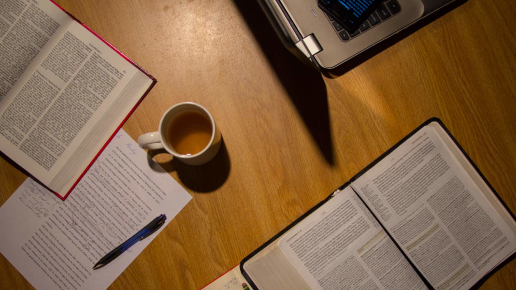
* **the book page at (347, 249) z-depth:** 57.0cm
* **the spot at pixel (116, 28) z-depth:** 60.0cm
* **the blue ballpoint pen z-depth:** 57.9cm
* **the white ceramic mug z-depth:** 52.3cm
* **the spot at pixel (392, 12) z-depth:** 57.1cm
* **the spot at pixel (322, 231) z-depth:** 56.8cm
* **the spot at pixel (196, 22) range from camera:** 59.9cm
* **d(the blue ballpoint pen at (131, 241), the book page at (347, 249)):** 33.6cm
